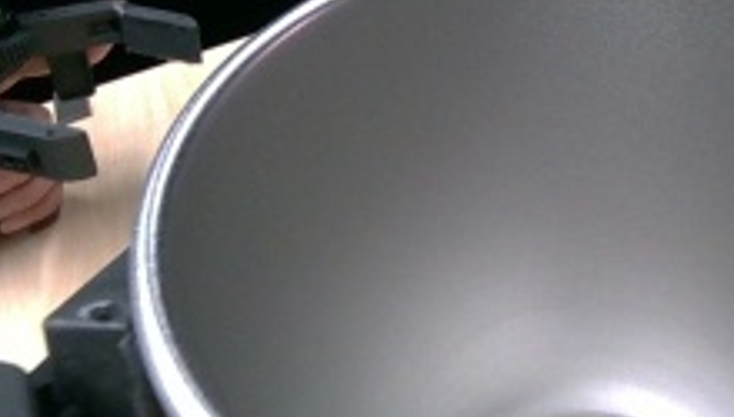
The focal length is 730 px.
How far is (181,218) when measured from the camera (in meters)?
0.067

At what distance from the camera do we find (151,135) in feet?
1.573

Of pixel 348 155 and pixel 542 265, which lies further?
pixel 542 265

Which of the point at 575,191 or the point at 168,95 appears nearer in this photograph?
the point at 575,191

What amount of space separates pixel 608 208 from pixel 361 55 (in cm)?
4.5

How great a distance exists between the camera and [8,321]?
1.272 feet

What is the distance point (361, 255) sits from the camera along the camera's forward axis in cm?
9.4

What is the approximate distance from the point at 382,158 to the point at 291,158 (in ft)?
0.046

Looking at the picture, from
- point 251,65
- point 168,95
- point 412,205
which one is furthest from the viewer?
point 168,95

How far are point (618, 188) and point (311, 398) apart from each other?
0.051 meters

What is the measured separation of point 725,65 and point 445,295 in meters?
0.051

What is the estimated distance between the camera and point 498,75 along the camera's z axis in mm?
91

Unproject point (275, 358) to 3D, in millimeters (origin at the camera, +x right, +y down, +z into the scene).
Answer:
(-9, 16, 80)

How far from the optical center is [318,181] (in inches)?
3.37

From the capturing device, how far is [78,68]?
39.5cm

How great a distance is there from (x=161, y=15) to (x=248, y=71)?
325 mm

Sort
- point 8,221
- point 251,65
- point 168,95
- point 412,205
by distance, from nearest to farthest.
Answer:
point 251,65 < point 412,205 < point 8,221 < point 168,95

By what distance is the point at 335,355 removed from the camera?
9.1 centimetres

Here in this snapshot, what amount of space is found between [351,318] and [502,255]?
2.8 cm

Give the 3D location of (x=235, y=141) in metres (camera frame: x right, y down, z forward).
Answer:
(-0.013, -0.007, 0.075)

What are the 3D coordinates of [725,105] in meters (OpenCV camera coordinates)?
(0.045, -0.013, 0.084)

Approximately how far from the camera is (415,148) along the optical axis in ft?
0.308

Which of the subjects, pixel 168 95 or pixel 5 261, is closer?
pixel 5 261
